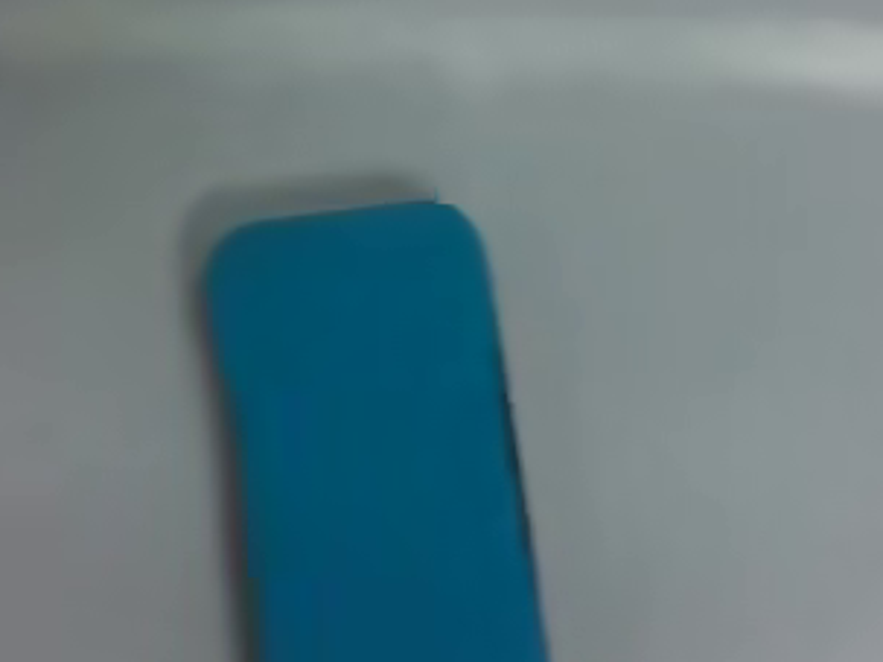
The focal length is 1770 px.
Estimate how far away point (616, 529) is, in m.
0.324
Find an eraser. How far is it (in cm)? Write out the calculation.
Location: (377, 523)
Edge pixels: (226, 537), (523, 494)
Size in pixels = √((523 - 226)² + (537 - 494)²) = 300 px
Real size ≈ 5.5 cm
Depth = focal length × real size / size in pixels = 1770 × 5.5 / 300 = 32.5 cm
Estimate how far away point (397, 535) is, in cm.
31.1
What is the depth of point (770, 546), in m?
0.324
